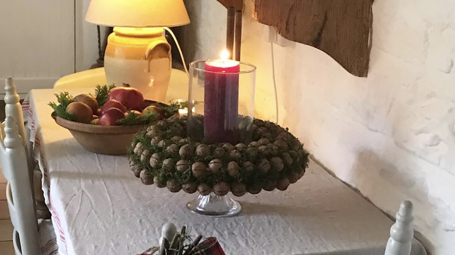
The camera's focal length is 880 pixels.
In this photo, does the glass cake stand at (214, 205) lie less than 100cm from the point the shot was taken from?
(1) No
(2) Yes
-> 1
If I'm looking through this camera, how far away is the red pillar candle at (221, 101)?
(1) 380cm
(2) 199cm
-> 2
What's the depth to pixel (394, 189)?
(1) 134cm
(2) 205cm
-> 2
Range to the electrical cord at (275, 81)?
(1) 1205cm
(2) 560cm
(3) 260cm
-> 3
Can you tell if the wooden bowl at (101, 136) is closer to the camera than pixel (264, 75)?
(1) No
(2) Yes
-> 2
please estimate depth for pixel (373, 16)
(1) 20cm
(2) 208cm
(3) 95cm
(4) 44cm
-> 2
